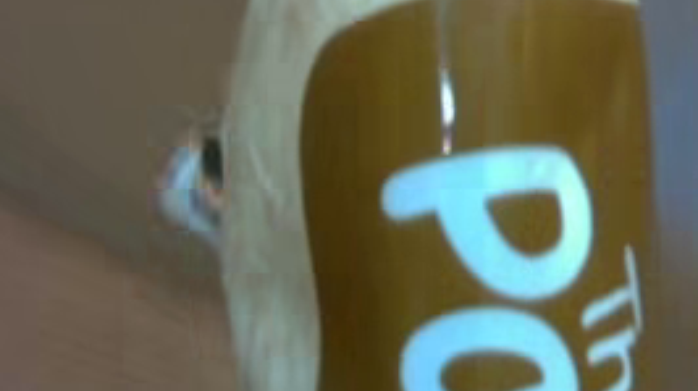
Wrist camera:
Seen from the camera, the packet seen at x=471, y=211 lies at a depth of 6.1 cm.
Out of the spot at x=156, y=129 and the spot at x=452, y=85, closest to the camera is the spot at x=452, y=85.
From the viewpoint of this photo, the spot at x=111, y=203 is 42.3 cm away.
